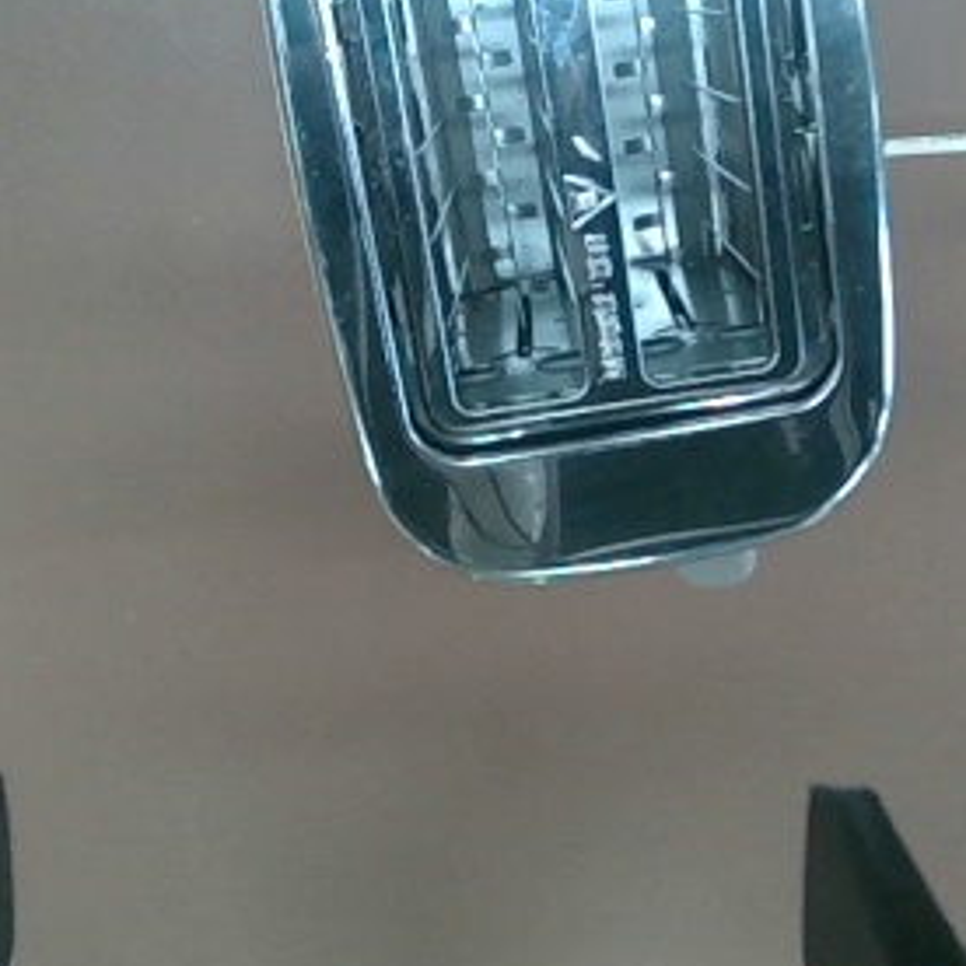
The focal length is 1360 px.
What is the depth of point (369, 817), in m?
0.60
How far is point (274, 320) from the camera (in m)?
0.55
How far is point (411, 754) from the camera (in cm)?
59.4
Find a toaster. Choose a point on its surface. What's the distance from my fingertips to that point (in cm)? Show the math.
Where the fingertips would meet: pixel (420, 817), depth ≈ 16.4 cm
Toaster: pixel (568, 236), depth ≈ 36.4 cm
Ahead = object depth − fingertip depth = 36.4 − 16.4 = 20.0 cm
Right of the fingertips ≈ 2.7 cm
Down from the fingertips ≈ -8.3 cm
Distance = √(ahead² + right² + down²) = √(20.0² + 2.7² + (-8.3)²) = 21.8 cm
